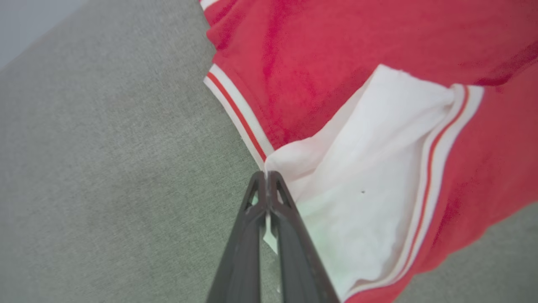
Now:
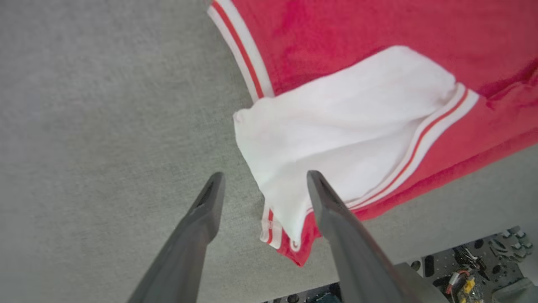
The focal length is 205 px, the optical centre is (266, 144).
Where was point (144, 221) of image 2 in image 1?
out of view
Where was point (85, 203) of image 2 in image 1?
out of view
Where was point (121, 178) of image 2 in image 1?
out of view
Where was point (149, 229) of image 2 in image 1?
out of view
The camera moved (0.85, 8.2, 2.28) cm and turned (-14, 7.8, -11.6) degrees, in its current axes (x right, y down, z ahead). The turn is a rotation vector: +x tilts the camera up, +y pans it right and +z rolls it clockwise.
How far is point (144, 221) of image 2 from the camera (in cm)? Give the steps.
Match in image 1: out of view, so can't triangulate
Estimated depth ≈ 16.4 cm
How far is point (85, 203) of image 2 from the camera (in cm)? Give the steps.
Match in image 1: out of view, so can't triangulate
Estimated depth ≈ 15.7 cm
